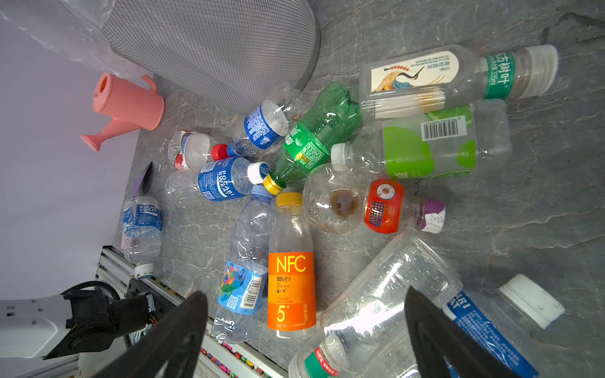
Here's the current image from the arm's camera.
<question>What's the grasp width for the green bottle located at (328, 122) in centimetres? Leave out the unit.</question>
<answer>5.7</answer>
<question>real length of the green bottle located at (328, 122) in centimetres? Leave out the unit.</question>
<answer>15.5</answer>
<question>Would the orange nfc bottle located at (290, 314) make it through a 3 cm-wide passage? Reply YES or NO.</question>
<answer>NO</answer>
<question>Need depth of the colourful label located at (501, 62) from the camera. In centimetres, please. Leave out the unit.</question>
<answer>18.9</answer>
